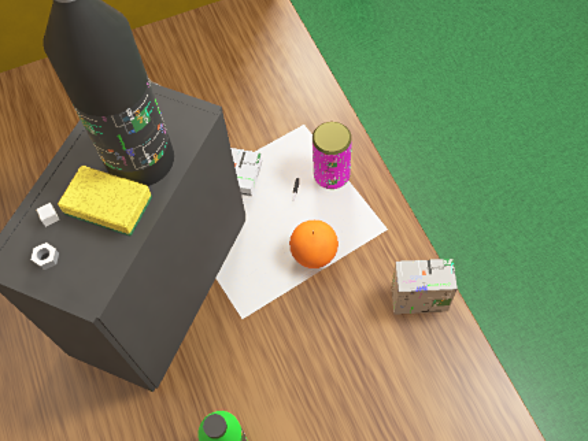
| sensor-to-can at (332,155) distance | 46.2 inches |
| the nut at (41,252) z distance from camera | 34.8 inches |
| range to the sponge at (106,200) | 34.9 inches |
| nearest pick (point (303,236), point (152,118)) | point (152,118) |
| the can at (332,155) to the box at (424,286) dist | 10.4 inches |
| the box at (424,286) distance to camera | 42.5 inches |
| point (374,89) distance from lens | 87.2 inches |
